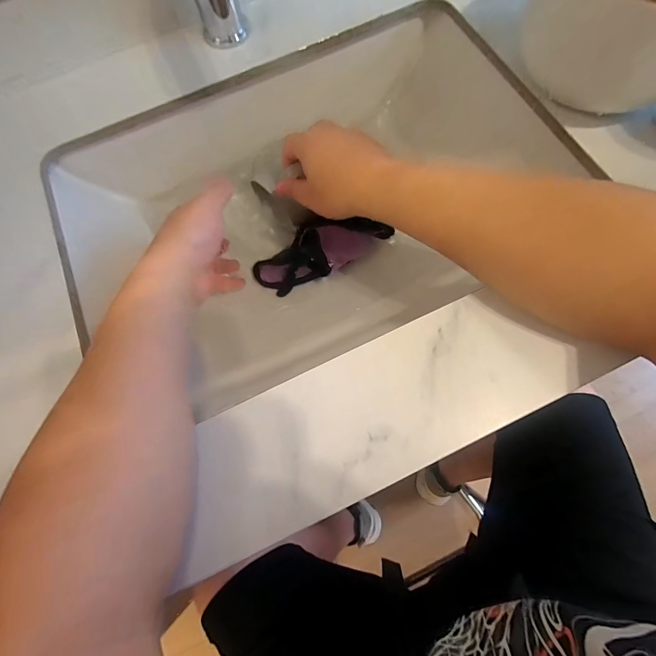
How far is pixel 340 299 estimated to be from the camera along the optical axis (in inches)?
14.64

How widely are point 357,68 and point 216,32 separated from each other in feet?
0.55

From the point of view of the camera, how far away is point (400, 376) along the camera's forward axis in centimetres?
24.0

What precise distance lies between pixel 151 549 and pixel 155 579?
0.049ft

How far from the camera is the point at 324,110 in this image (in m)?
0.44

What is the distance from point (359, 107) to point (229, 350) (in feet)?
1.18

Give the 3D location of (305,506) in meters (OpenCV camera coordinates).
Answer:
(-0.014, 0.115, 0.221)

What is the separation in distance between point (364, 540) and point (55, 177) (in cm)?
88.3

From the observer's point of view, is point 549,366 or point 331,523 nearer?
point 549,366

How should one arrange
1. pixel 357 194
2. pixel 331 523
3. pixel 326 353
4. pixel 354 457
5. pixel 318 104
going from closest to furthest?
pixel 354 457, pixel 357 194, pixel 326 353, pixel 318 104, pixel 331 523

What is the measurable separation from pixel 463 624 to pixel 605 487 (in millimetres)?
312

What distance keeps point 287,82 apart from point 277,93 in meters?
0.02

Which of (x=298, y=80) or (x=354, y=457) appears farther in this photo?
(x=298, y=80)

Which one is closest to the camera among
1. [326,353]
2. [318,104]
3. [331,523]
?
[326,353]

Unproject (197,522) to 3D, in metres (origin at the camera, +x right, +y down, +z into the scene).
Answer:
(-0.083, 0.125, 0.219)

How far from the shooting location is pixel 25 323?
0.27 metres

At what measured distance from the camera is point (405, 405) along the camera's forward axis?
233 mm

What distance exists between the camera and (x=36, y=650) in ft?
0.47

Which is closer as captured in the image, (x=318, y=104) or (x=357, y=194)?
(x=357, y=194)

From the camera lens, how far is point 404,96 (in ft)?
1.38

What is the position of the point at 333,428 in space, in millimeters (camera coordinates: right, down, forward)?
(4, 69, 234)

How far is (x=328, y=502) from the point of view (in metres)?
0.22

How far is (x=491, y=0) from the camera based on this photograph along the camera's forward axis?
32.9 centimetres
